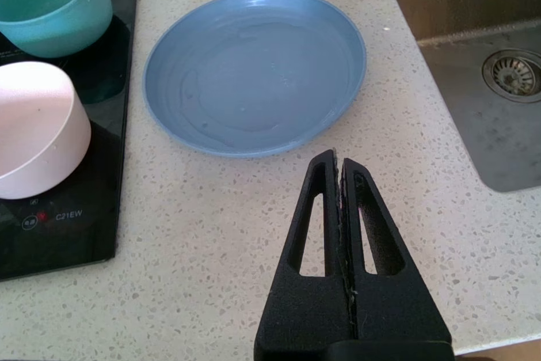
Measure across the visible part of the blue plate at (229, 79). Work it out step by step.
True size ≈ 19.7 cm
Opposite edges: (145, 99), (364, 48)
Size in pixels = √((364 − 145)² + (99 − 48)²) = 225 px
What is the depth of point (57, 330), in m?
0.26
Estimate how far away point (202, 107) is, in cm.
33.8
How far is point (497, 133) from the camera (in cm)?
57.6
